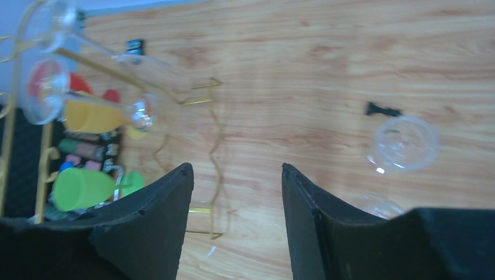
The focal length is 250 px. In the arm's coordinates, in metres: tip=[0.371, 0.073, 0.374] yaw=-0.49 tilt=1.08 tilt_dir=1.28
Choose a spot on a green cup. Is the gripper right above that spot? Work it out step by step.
Green cup: pixel (84, 186)
Going straight down, the gripper lands at: (307, 177)
Offset right in the image ≈ -0.398 m
Offset up in the image ≈ -0.019 m
Image right, in the arm's axes = (cos(yaw), sin(yaw)) = (cos(-0.49), sin(-0.49)) = (0.882, -0.471)
Image up, in the arm's axes = (-sin(yaw), cos(yaw)) = (0.471, 0.882)
Move = offset right * image right + offset up * image up = -0.398 * (0.882, -0.471) + (-0.019) * (0.471, 0.882) = (-0.360, 0.171) m
New position = tip + move = (0.371, 0.073) + (-0.360, 0.171) = (0.011, 0.244) m
Length of the move = sqrt((-0.360)^2 + 0.171^2) = 0.399 m
Lined up (within 0.02 m)? 0.399 >= 0.02, so no
